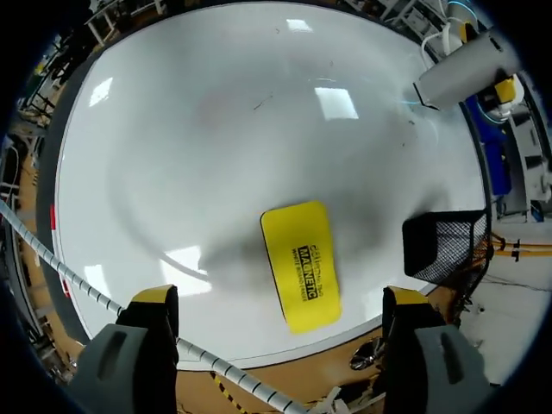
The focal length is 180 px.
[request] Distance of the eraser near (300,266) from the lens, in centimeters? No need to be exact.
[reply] About 13 cm
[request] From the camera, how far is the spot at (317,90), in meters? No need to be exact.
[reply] About 0.17 m
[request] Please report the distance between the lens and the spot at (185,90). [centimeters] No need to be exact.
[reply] About 15 cm
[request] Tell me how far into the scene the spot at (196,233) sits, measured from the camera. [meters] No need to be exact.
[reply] About 0.15 m
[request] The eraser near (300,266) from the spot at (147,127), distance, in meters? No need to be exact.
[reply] About 0.21 m
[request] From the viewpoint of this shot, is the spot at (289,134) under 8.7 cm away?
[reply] No
